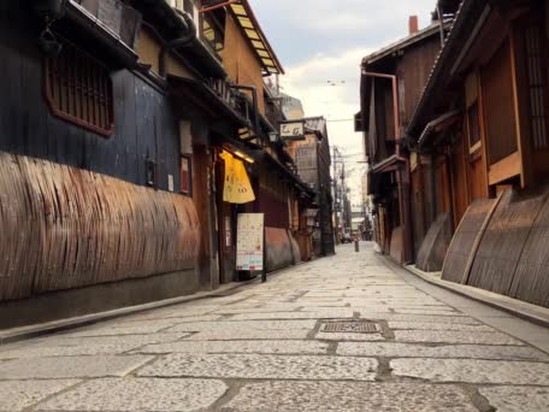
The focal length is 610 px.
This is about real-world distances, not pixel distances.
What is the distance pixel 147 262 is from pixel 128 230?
1148 millimetres

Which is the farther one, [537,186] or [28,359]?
[537,186]

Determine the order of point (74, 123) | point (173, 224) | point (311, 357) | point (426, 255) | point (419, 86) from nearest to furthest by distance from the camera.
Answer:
point (311, 357)
point (74, 123)
point (173, 224)
point (426, 255)
point (419, 86)

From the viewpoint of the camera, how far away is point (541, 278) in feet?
26.8

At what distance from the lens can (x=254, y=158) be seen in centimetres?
2113

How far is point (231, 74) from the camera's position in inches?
871

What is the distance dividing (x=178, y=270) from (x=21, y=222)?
628cm

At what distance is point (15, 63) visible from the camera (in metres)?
8.12

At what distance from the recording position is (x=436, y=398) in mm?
3896

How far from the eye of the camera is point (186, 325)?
26.2 ft

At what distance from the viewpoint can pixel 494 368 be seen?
4.85m

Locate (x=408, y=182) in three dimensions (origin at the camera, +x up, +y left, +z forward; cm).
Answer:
(98, -561, 2559)

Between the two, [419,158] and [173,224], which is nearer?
[173,224]

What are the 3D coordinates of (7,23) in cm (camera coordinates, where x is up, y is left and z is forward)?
(245, 359, 801)

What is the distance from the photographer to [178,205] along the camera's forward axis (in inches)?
548

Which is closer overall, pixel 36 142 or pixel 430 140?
pixel 36 142

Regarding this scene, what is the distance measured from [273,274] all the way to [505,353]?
19932 millimetres

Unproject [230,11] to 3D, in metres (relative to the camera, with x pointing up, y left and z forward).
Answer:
(7.07, 1.60, 21.98)

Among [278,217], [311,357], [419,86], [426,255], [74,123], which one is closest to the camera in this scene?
[311,357]

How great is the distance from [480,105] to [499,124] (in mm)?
1191

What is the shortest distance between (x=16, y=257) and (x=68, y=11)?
11.3 ft

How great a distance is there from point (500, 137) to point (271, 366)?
8.11m

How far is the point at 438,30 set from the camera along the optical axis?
82.6ft
